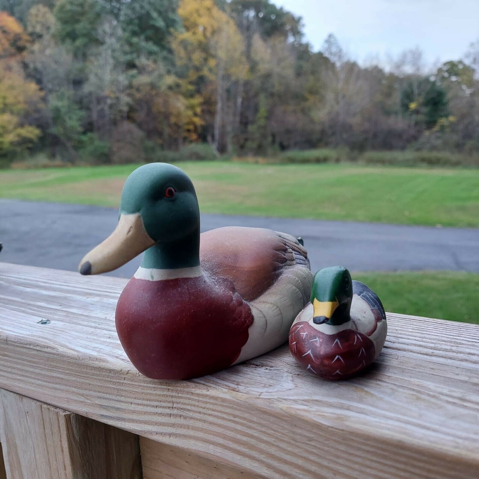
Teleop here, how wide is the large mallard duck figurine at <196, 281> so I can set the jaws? ~4.5 inches.
